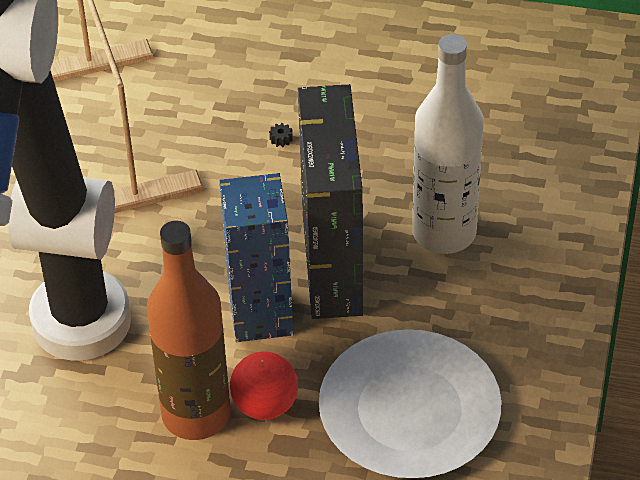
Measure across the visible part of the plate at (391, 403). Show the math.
Physical size ≈ 19.6 cm
Edge pixels: (319, 403), (500, 403)
Apparent size = 500 - 319 = 181 px
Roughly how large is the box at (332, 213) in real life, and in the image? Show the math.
Physical size ≈ 26.3 cm
Edge pixels: (328, 86), (337, 316)
Apparent size = √((337 - 328)² + (316 - 86)²) = 230 px
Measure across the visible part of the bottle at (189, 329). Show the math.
Physical size ≈ 7.4 cm
Edge pixels: (150, 334), (222, 326)
Apparent size = √((222 - 150)² + (334 - 326)²) = 72 px
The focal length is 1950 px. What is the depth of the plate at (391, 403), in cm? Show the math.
Depth = focal length · physical size / apparent size = 1950 · 19.6 / 181 = 211.2 cm
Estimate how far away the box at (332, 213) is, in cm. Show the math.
Depth = focal length · physical size / apparent size = 1950 · 26.3 / 230 = 223.0 cm
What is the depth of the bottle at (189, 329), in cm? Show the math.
Depth = focal length · physical size / apparent size = 1950 · 7.4 / 72 = 200.4 cm
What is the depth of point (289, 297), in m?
2.143
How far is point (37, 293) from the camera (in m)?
2.198
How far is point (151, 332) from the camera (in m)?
1.996
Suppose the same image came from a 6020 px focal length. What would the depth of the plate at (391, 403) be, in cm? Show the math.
Depth = focal length · physical size / apparent size = 6020 · 19.6 / 181 = 651.9 cm
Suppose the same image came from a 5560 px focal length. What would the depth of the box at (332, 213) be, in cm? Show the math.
Depth = focal length · physical size / apparent size = 5560 · 26.3 / 230 = 635.8 cm
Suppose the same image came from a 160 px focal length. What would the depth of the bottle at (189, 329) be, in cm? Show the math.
Depth = focal length · physical size / apparent size = 160 · 7.4 / 72 = 16.4 cm
